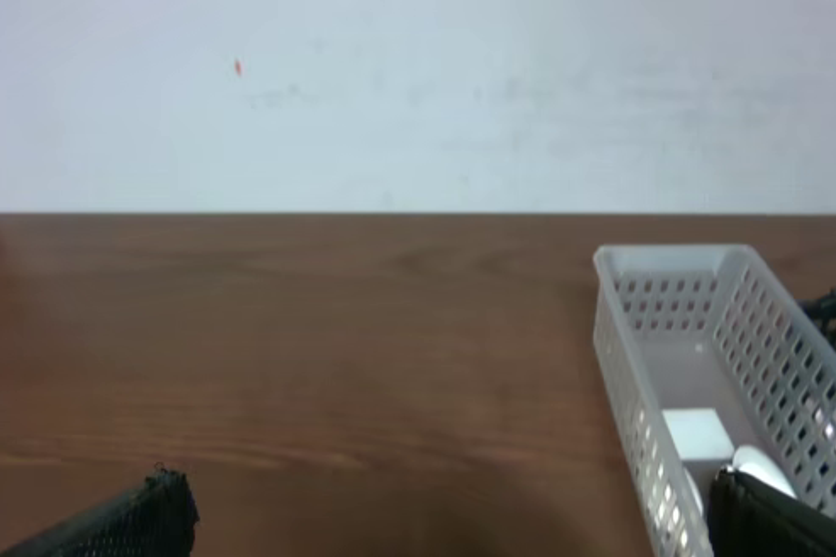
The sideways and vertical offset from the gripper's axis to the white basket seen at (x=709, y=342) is 22.8 centimeters to the right and 16.4 centimeters down.
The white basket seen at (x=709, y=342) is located 44.3 centimeters from the end effector's fingertips.
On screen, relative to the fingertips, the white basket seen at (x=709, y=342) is higher.
